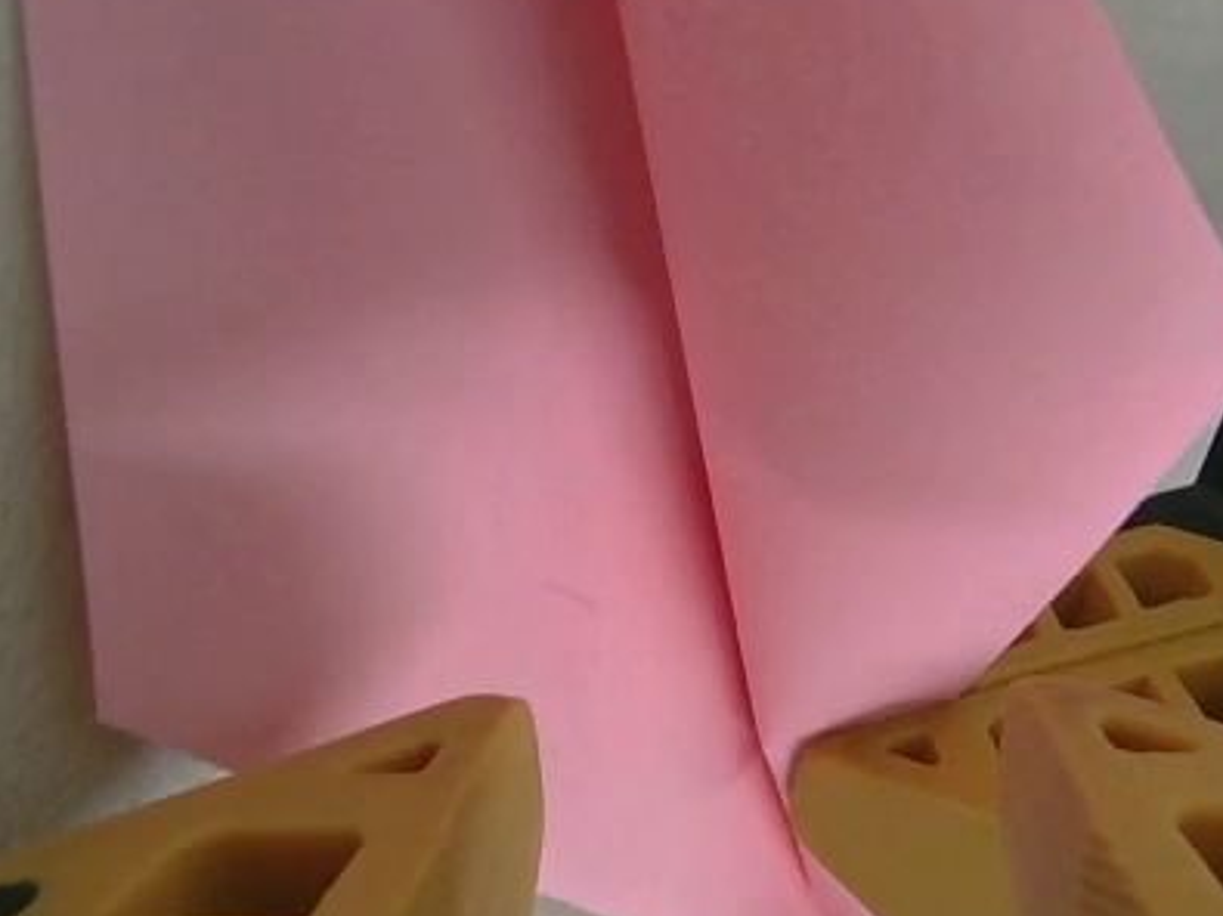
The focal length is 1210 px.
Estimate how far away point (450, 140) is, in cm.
9.9
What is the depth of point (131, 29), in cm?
7.6
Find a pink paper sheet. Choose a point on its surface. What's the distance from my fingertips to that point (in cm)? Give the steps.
Where the fingertips would meet: at (759, 735), depth ≈ 9.4 cm
Pink paper sheet: at (642, 273), depth ≈ 12.2 cm
Ahead = object depth - fingertip depth = 12.2 - 9.4 = 2.8 cm
Right of the fingertips ≈ -1.2 cm
Down from the fingertips ≈ -3.6 cm
Total distance = √(ahead² + right² + down²) = √(2.8² + (-1.2)² + (-3.6)²) = 4.7 cm
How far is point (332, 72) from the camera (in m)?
0.088
